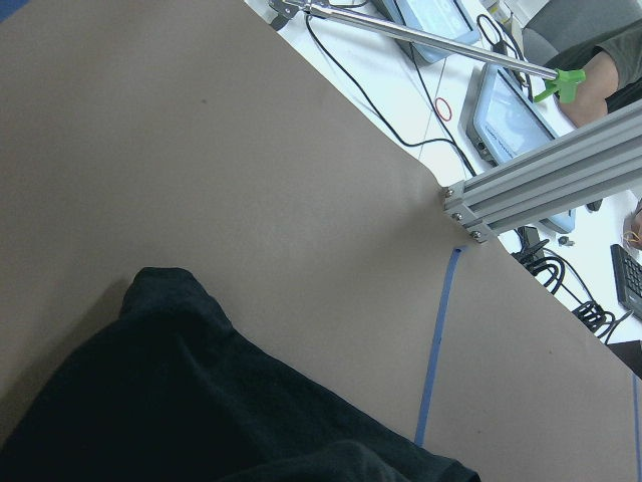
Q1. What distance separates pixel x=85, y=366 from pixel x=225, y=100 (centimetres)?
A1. 21.3 centimetres

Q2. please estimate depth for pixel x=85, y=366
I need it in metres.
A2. 0.234 metres

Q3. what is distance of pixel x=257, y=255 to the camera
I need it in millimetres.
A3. 330 millimetres

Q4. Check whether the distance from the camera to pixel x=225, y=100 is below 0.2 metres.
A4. no

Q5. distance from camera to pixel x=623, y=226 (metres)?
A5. 1.124 metres

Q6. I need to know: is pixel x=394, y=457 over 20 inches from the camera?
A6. no

